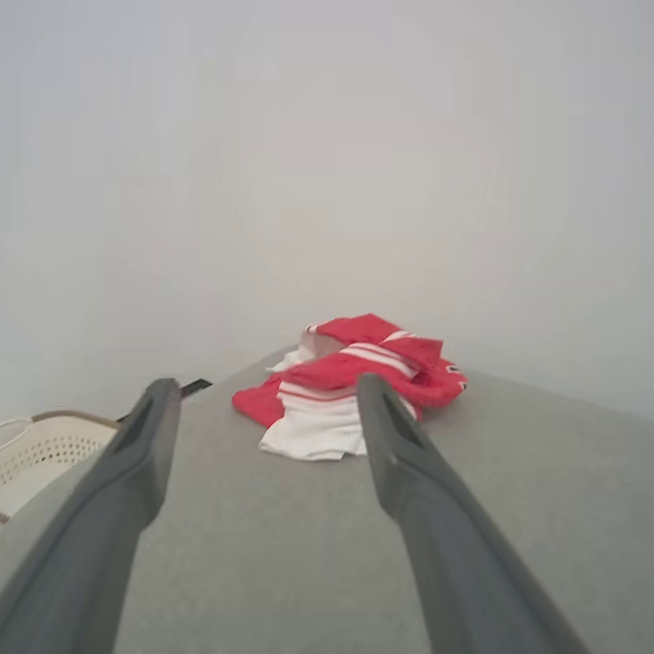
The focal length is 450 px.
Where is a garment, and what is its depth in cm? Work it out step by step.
Pixel: (302, 402)
Opposite edges: (266, 432), (422, 338)
Size in the image = √((422 − 266)² + (432 − 338)²) = 182 px
Real size ≈ 16.6 cm
Distance from the camera = focal length × real size / size in the image = 450 × 16.6 / 182 = 41.0 cm
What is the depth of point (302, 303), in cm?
86.7
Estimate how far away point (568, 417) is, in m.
0.429
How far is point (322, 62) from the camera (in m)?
0.713
